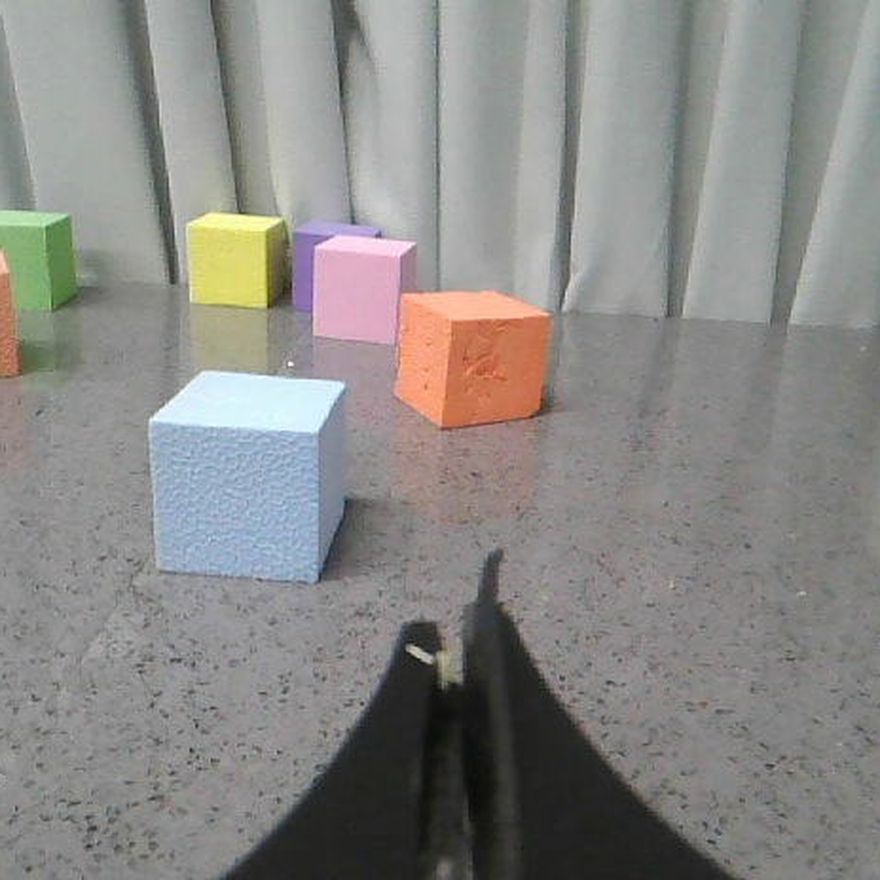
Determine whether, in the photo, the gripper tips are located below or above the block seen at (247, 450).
The gripper tips appear below the block seen at (247, 450) in the photo.
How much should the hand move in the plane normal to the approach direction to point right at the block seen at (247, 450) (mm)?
The gripper should go 73 millimetres left and 49 millimetres down.
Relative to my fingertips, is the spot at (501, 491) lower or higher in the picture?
In the picture, the spot at (501, 491) appears higher than the fingertips.
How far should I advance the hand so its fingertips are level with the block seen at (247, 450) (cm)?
20.6 centimetres.
